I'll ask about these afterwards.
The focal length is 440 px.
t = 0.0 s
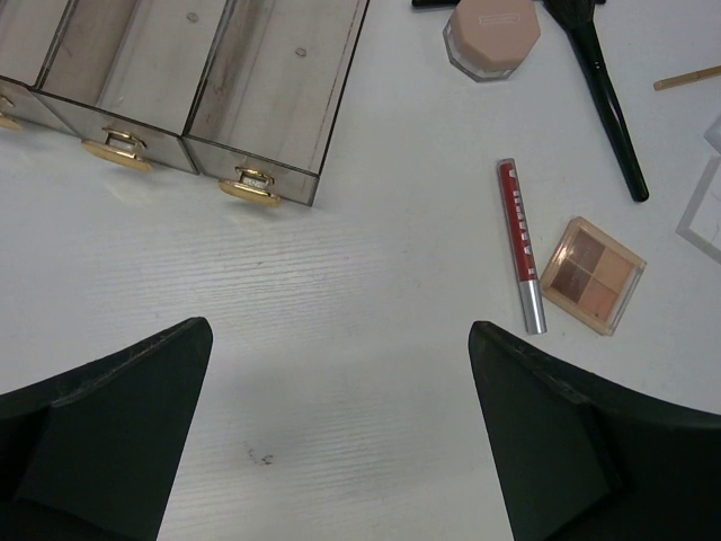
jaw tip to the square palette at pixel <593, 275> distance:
10.3 inches.
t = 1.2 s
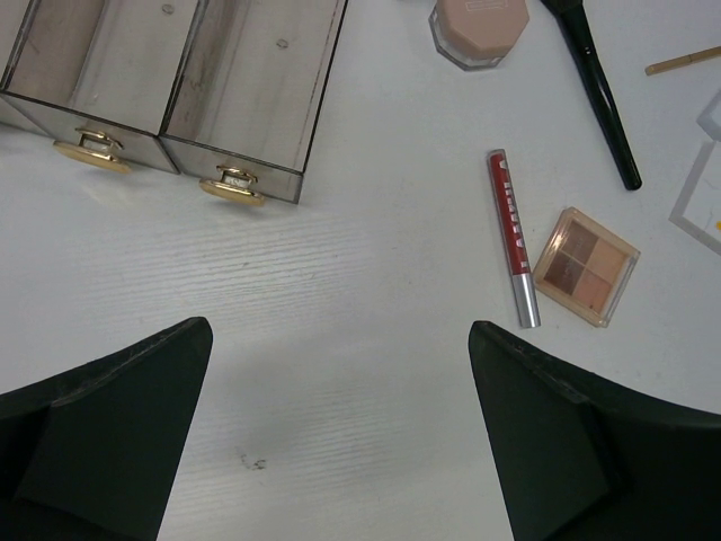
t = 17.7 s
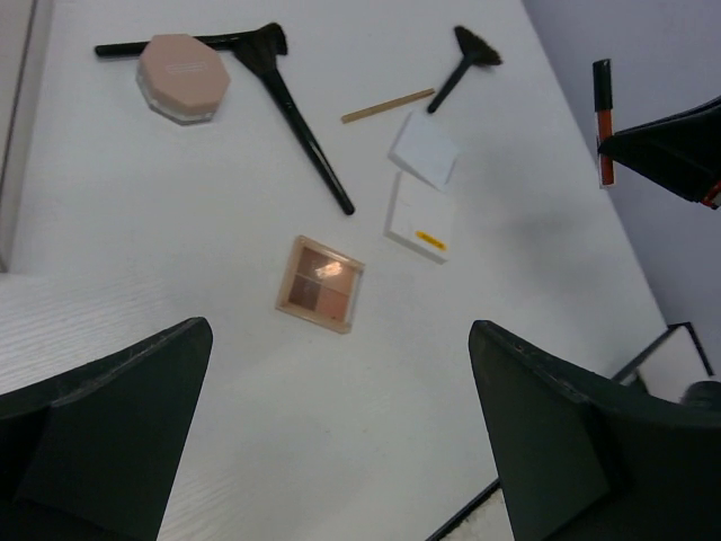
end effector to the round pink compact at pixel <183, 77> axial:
9.9 inches.
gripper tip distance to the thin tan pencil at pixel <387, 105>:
15.6 inches.
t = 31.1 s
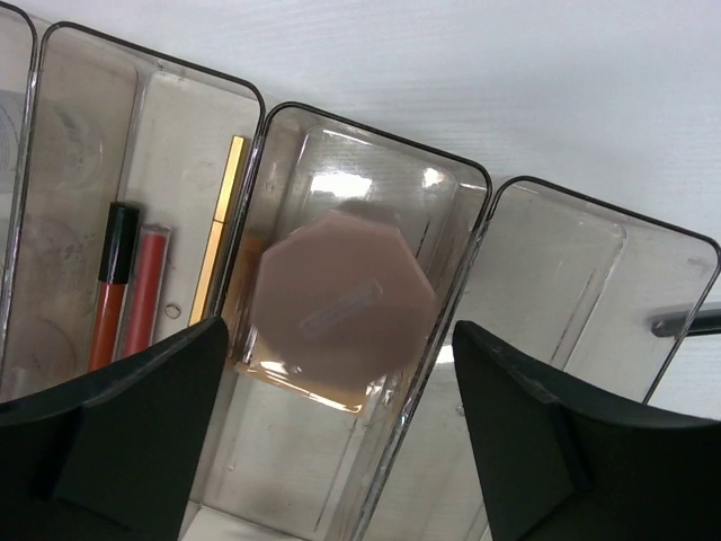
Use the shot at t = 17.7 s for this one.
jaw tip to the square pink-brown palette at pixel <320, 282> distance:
9.1 inches.
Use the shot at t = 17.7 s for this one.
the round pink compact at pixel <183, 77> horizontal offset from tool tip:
5.1 inches left.
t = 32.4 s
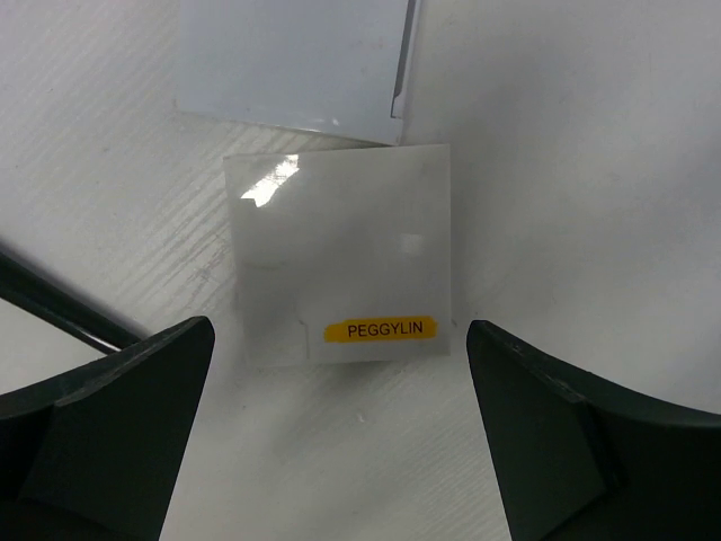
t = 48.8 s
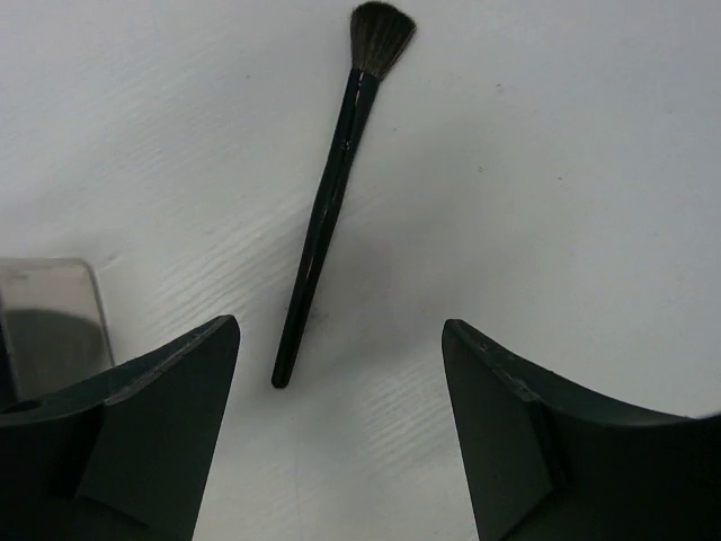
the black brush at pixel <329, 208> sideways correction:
0.3 inches left.
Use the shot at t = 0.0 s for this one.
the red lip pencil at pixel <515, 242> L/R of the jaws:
Right.
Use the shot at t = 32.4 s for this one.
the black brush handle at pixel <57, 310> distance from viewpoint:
6.2 inches.
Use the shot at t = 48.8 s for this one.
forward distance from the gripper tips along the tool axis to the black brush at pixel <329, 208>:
2.7 inches.
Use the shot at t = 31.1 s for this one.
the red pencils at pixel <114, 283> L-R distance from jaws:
4.4 inches left.
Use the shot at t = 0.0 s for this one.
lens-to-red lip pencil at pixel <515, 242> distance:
12.8 inches.
